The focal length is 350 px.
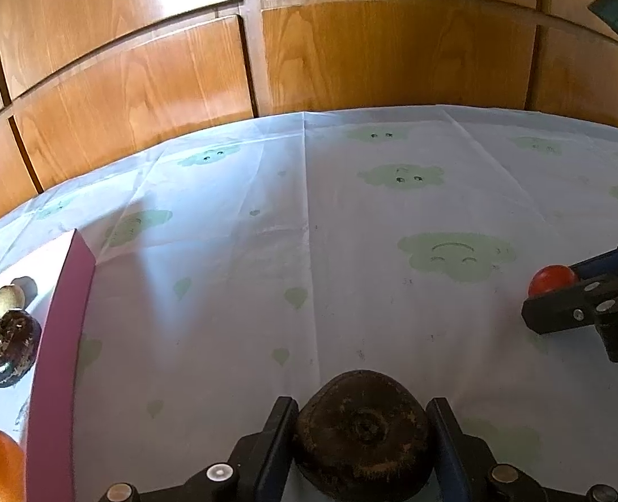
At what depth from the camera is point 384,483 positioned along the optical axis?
0.076 m

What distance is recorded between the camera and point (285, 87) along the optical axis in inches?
16.07

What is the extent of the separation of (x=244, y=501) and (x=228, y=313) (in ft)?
0.356

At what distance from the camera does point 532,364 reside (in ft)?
0.394

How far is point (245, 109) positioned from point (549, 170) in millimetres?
355

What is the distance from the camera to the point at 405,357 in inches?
5.25

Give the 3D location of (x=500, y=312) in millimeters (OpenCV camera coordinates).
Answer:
(91, 27, 146)

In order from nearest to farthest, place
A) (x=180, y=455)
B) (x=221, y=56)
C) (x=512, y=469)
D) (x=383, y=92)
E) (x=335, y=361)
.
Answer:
(x=512, y=469) < (x=180, y=455) < (x=335, y=361) < (x=221, y=56) < (x=383, y=92)

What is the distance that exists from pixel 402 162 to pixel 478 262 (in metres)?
0.129

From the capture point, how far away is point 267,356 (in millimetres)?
142

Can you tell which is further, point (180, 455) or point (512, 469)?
point (180, 455)

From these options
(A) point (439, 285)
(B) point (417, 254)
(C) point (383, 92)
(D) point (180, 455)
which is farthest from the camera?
(C) point (383, 92)

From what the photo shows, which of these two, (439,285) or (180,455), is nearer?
(180,455)

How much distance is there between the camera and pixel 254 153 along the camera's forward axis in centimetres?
31.8

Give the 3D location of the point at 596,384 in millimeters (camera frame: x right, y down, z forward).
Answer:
(125, 53, 105)

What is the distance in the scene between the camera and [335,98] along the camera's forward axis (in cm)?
41.9

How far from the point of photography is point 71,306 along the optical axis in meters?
0.164

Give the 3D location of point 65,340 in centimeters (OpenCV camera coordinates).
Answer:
(-12.9, 3.8, 14.5)

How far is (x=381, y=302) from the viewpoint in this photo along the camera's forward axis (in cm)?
15.9

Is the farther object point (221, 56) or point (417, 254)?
point (221, 56)

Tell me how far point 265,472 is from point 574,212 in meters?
0.270

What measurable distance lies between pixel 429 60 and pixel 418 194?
26.9cm
